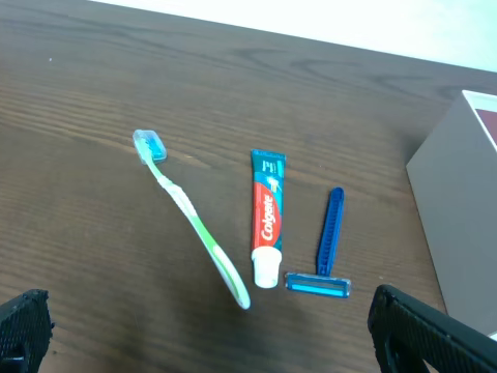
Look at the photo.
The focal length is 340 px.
Query: Is pulling the toothbrush located at (149, 145) to the right in the photo a way to move it away from the toothpaste tube located at (268, 161)? Answer in JSON.
Result: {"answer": "no"}
Query: To tow the toothbrush located at (149, 145) toward the nearer side edge of the picture, do you pull it left? Answer in JSON.
Result: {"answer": "yes"}
